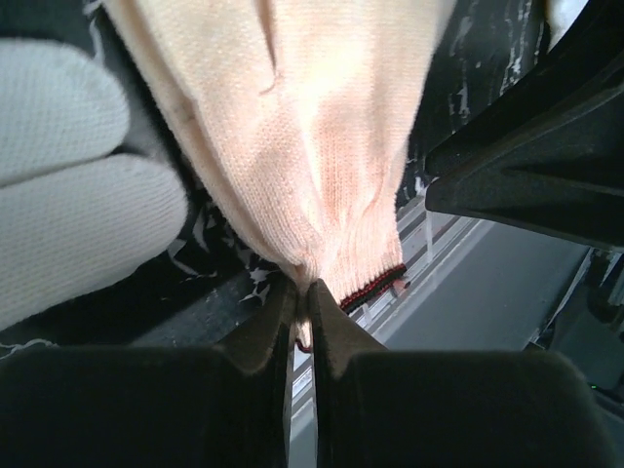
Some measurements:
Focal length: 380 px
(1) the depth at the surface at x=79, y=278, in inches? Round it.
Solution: ~4 in.
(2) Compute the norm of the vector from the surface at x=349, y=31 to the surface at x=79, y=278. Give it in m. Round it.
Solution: ~0.11 m.
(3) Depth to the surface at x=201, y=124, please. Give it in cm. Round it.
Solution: ~11 cm.
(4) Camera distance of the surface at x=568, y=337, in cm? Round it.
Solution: ~177 cm.
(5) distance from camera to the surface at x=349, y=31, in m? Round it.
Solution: ~0.13 m.
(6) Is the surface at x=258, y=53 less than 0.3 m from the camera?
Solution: Yes.
